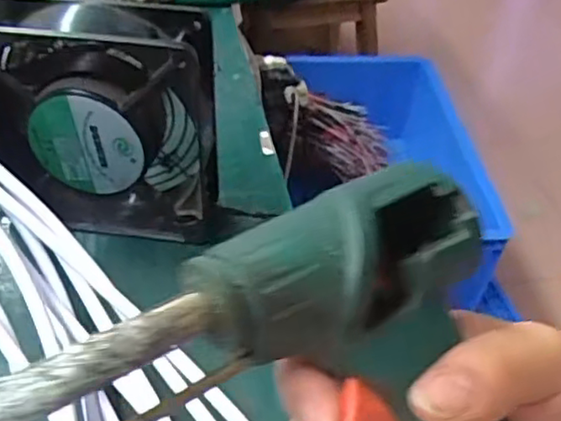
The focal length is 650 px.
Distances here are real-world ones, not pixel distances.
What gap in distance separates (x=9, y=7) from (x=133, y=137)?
0.088 meters

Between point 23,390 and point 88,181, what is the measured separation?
8.38 inches

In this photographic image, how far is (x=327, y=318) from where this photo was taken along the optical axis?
6.83 inches

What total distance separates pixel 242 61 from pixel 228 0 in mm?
103

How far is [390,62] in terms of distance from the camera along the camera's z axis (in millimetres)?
1248

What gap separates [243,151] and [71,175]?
0.129m

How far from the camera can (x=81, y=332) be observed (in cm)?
26.2

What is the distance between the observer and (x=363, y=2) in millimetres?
1433

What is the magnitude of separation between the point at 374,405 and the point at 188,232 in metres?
0.195

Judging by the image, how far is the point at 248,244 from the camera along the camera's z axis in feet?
0.561

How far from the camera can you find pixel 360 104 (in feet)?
4.054

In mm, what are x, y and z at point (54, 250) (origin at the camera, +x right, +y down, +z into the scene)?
(-99, 18, 278)

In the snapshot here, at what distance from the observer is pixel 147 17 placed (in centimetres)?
31.3

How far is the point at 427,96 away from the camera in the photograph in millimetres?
1242

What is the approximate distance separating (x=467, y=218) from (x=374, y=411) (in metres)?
0.063

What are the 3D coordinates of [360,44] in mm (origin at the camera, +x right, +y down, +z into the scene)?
(183, -384, 1562)

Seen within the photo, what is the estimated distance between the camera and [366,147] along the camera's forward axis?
4.010 ft

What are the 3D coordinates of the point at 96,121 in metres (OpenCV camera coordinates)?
(-0.090, -0.043, 0.313)
